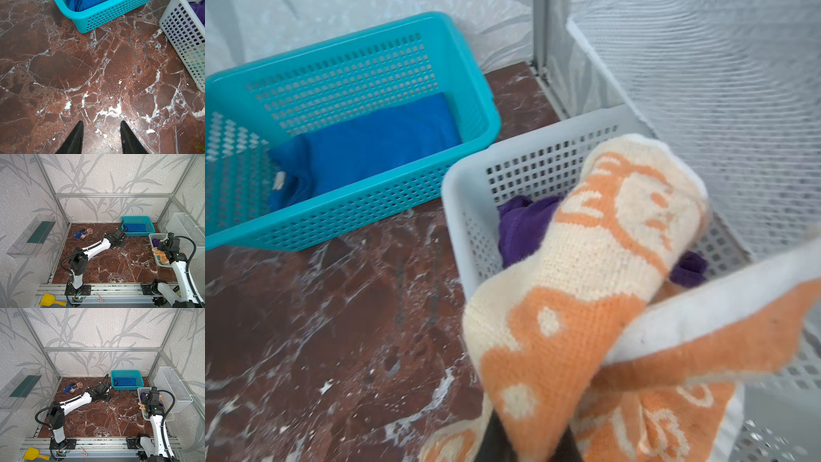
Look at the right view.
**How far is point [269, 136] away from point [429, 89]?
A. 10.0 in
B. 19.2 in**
A

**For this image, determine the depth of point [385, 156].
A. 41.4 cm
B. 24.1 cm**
A

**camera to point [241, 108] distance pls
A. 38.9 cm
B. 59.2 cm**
A

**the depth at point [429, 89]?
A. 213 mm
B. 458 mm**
B

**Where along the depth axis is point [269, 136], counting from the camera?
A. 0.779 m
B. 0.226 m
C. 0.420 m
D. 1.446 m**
C

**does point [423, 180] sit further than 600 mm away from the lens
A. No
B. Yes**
A

